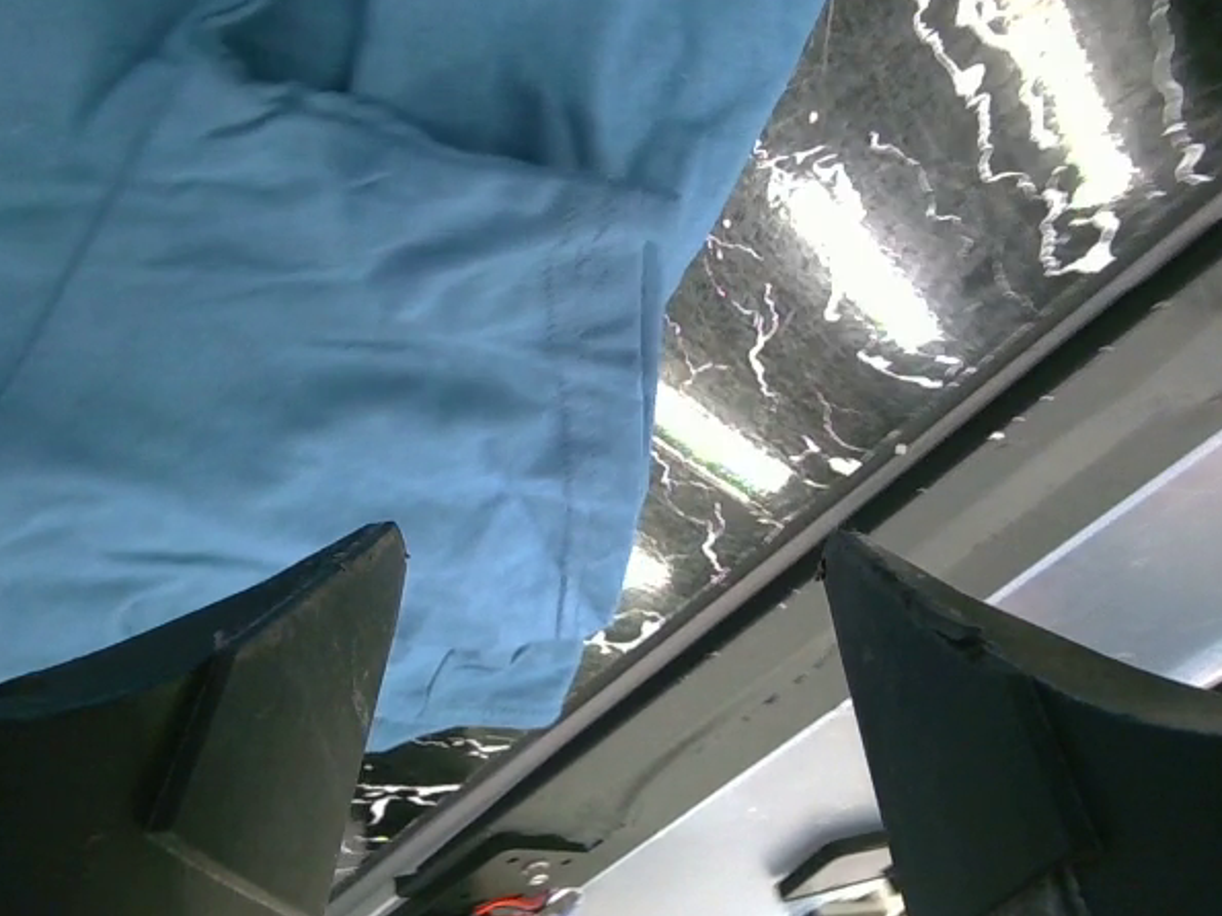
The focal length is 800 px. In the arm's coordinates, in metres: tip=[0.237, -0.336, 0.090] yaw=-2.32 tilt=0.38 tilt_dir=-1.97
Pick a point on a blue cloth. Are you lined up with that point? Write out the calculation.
Blue cloth: pixel (339, 214)
Where the gripper would land: (540, 376)
Gap right in the picture ≈ -0.035 m
Gap up in the picture ≈ 0.042 m
Picture right, in the arm's axes = (cos(yaw), sin(yaw)) = (cos(-2.32), sin(-2.32)) = (-0.681, -0.732)
Picture up, in the arm's axes = (-sin(yaw), cos(yaw)) = (0.732, -0.681)
Move = gap right × picture right + gap up × picture up = -0.035 × (-0.681, -0.732) + 0.042 × (0.732, -0.681) = (0.055, -0.003) m
Goal = tip + move = (0.237, -0.336) + (0.055, -0.003) = (0.292, -0.339) m
Length of the move = √(0.055² + (-0.003)²) = 0.055 m
Lined up (within 0.02 m)? 0.055 ≥ 0.02, so no
